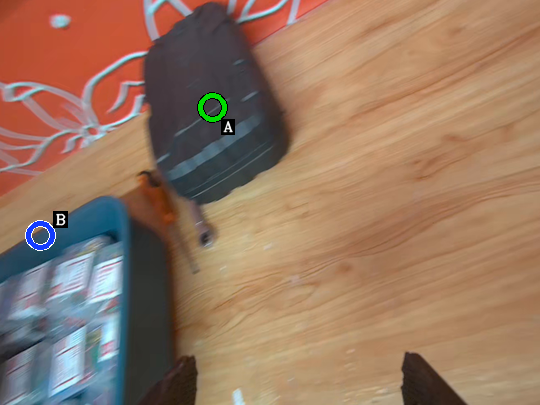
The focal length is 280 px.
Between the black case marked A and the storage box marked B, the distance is 230 mm.
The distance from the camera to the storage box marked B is 301 mm.
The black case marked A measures 136 mm across.
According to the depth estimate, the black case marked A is 276 mm from the camera.
